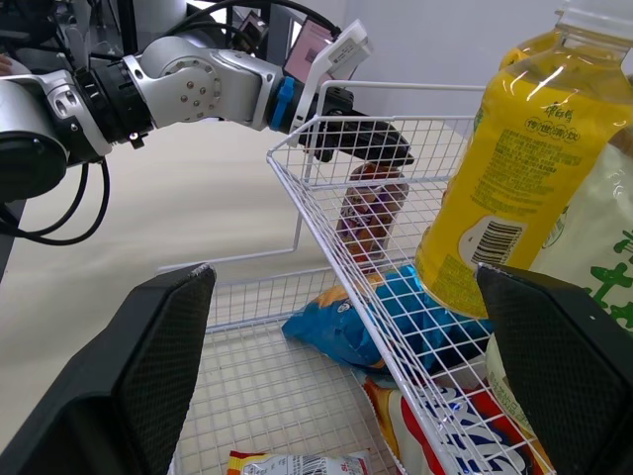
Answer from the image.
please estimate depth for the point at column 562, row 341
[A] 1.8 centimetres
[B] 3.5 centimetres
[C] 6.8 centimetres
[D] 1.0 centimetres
C
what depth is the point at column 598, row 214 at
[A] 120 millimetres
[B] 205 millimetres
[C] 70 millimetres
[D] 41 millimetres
A
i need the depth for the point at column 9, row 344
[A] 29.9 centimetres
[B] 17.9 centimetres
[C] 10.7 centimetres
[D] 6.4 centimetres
A
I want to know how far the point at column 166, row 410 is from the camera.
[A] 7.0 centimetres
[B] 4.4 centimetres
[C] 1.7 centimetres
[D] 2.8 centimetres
A
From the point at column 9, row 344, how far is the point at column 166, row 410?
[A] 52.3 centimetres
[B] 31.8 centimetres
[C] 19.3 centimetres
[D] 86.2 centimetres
B
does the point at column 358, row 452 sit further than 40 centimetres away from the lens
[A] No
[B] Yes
A
